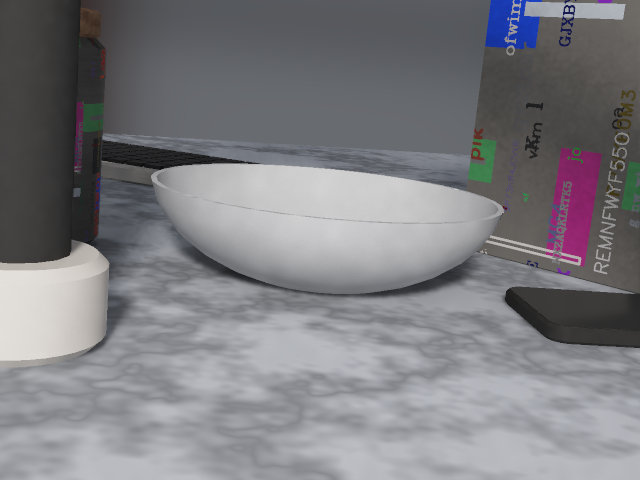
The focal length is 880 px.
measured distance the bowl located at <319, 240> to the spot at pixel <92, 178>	15.7 centimetres
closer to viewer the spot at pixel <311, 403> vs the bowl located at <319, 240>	The spot at pixel <311, 403>
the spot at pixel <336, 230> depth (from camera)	38.9 centimetres
